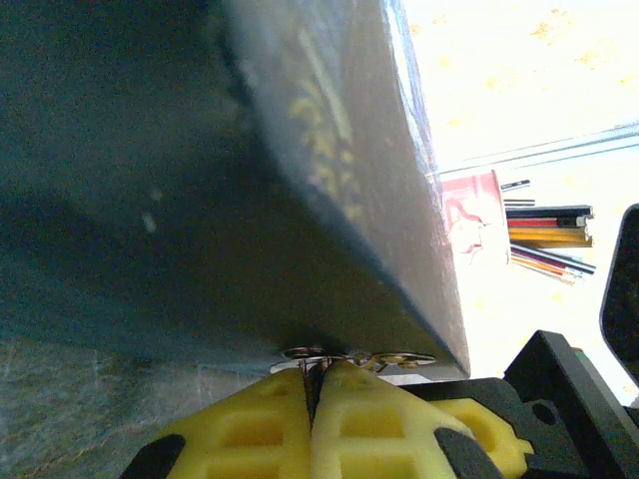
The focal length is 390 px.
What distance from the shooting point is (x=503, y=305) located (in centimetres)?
68.6

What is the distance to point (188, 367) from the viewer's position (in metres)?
0.121

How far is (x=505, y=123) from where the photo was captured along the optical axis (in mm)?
677

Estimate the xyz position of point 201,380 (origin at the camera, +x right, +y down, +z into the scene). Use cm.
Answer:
(-3.6, 4.5, 12.5)

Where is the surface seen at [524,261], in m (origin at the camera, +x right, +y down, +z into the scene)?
(0.188, 0.019, 0.350)

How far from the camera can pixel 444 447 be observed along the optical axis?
59 mm

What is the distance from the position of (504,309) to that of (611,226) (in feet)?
0.744

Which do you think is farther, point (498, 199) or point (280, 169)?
point (498, 199)

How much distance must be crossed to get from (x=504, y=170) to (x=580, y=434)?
74.0 centimetres

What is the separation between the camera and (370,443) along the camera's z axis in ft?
0.197

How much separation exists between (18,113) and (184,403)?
10.4cm

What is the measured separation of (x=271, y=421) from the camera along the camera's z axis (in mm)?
71

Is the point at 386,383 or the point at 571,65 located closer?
the point at 386,383

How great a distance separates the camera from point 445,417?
6.7cm

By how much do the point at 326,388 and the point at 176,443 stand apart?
2.9cm

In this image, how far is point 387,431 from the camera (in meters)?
0.070

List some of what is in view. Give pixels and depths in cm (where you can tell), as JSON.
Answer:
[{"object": "key", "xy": [364, 360]}, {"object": "tin", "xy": [201, 180], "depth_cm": 3.7}]

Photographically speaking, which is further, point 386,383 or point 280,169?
point 386,383
